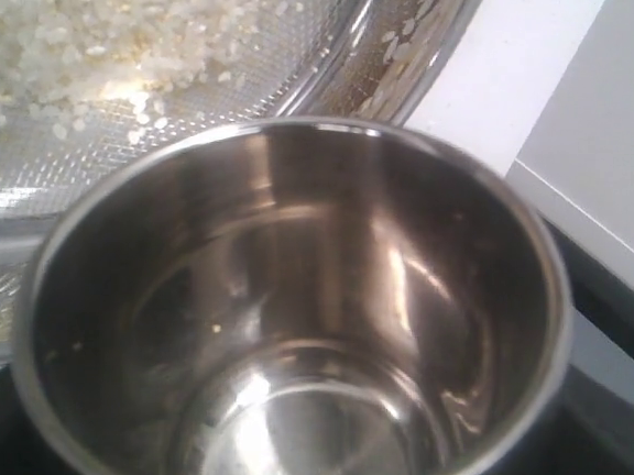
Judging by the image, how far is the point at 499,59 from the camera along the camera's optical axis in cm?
30.5

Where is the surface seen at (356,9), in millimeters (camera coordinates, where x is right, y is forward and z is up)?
(14, 195, 83)

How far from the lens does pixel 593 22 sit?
1.150 ft

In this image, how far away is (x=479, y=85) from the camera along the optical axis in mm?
310

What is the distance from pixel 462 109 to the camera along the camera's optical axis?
0.32 meters

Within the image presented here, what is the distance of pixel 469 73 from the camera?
0.29 meters

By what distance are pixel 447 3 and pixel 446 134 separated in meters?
0.15

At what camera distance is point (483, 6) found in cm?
26.3

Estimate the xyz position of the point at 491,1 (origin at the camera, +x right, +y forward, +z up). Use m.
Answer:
(0.085, 0.265, 0.115)

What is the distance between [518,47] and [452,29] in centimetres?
15.2

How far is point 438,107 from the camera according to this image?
298mm

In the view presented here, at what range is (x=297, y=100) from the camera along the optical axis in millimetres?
209

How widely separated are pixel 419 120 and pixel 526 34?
0.08 metres

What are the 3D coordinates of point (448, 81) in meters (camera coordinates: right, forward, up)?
(0.070, 0.288, 0.083)

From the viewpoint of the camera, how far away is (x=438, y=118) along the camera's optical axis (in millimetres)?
306
